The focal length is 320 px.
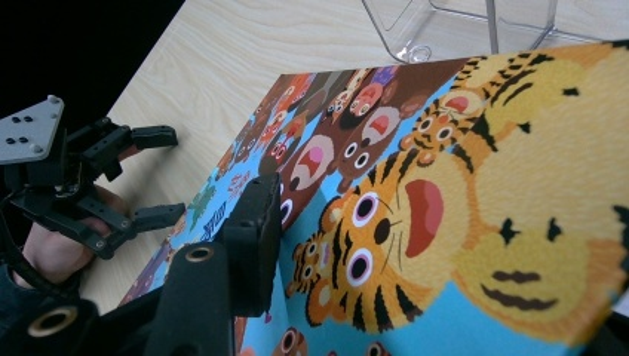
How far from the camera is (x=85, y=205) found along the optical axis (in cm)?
26.3

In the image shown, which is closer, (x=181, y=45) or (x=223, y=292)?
(x=223, y=292)

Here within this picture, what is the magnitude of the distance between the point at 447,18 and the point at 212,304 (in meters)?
0.234

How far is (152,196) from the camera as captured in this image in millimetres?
337

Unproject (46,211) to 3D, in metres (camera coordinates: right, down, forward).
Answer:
(-0.207, 0.026, 0.248)

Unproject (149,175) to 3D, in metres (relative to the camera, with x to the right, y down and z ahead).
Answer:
(-0.181, -0.002, 0.353)

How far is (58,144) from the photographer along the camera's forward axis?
0.249 meters

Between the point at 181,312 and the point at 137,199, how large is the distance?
1.122 feet

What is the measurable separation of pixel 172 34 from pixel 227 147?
0.250 meters

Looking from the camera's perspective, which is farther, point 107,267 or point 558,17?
point 107,267

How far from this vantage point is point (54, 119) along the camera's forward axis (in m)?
0.246

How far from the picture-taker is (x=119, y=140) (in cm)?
30.9

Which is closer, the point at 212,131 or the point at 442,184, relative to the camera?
the point at 442,184

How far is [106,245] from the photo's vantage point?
9.78 inches

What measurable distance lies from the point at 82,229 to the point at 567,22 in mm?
349

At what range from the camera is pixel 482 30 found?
20.2 centimetres

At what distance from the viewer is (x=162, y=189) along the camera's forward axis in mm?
331
